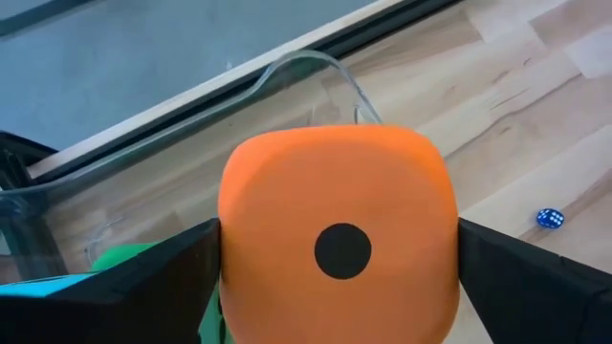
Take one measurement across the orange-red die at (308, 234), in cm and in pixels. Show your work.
Physical span ≈ 7.3 cm
Edges: (222, 236), (456, 233)
Apparent span = √((456 − 222)² + (236 − 233)²) = 234 px
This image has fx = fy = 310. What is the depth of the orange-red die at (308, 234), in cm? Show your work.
Distance = focal length × physical span / apparent span = 310 × 7.3 / 234 = 9.7 cm
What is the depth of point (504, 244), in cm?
8.1
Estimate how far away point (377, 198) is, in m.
0.095
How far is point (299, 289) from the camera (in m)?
0.094
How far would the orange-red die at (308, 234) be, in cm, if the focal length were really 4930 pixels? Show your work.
Distance = focal length × physical span / apparent span = 4930 × 7.3 / 234 = 153.8 cm
